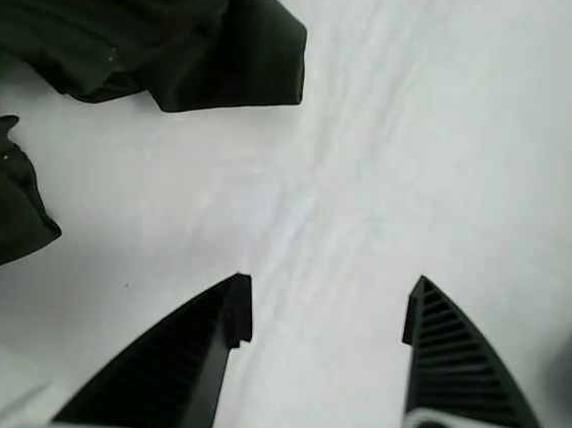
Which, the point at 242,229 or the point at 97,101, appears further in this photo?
the point at 242,229

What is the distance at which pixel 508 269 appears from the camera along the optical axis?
0.195 m

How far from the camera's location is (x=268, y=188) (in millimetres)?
180

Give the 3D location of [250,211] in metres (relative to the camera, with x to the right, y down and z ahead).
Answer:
(-0.014, -0.001, 0.183)

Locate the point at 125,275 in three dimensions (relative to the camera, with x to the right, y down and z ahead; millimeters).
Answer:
(-68, 26, 192)

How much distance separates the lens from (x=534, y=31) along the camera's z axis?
162 millimetres

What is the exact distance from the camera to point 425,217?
18.6cm

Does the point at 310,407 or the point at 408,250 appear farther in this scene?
the point at 310,407

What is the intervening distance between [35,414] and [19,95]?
0.140 m

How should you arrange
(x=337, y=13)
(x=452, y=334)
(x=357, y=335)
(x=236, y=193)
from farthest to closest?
(x=357, y=335)
(x=236, y=193)
(x=337, y=13)
(x=452, y=334)

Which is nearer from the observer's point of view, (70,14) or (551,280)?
(70,14)

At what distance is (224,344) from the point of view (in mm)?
114

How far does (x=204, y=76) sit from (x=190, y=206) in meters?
0.053

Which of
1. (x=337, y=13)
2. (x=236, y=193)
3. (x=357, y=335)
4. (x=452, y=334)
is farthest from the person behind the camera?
(x=357, y=335)

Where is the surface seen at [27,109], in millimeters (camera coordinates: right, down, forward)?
(-94, -38, 166)

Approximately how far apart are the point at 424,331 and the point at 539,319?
0.430 feet

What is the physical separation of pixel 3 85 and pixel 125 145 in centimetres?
4.6

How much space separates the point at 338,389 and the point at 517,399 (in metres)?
0.142

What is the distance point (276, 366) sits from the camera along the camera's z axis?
0.689ft

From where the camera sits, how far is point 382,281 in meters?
0.196

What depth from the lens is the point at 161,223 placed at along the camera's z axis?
0.184 meters

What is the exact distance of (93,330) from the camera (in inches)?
7.89

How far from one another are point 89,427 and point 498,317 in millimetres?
180
